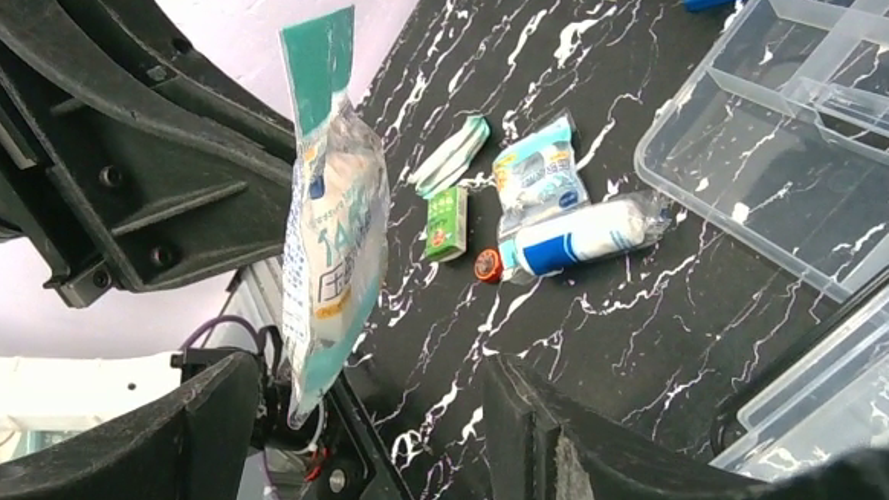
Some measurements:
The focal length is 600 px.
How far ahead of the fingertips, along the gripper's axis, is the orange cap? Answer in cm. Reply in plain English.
23.4 cm ahead.
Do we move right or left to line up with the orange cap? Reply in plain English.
My answer: right.
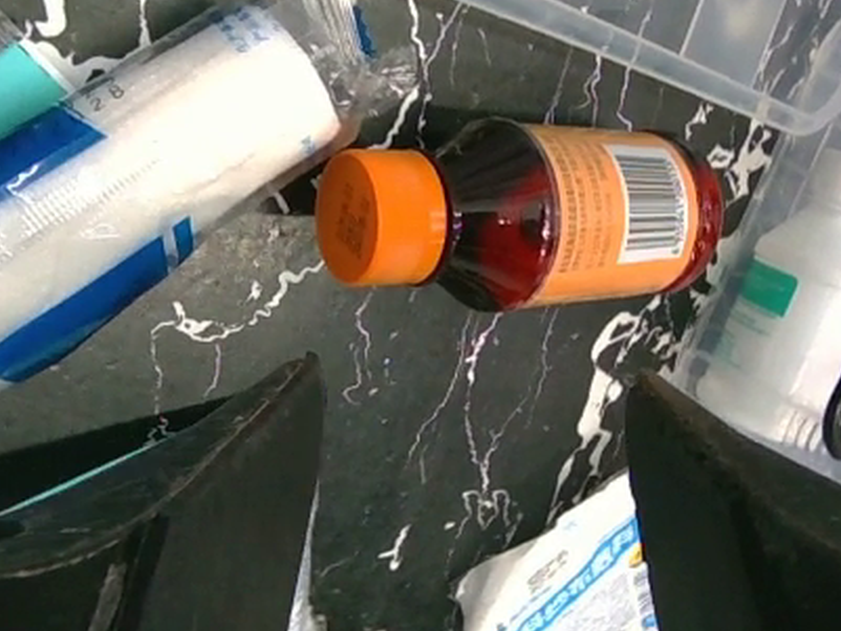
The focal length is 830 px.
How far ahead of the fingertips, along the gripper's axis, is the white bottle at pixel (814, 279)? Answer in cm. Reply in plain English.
9.3 cm ahead.
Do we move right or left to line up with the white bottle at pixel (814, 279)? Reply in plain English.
My answer: right.
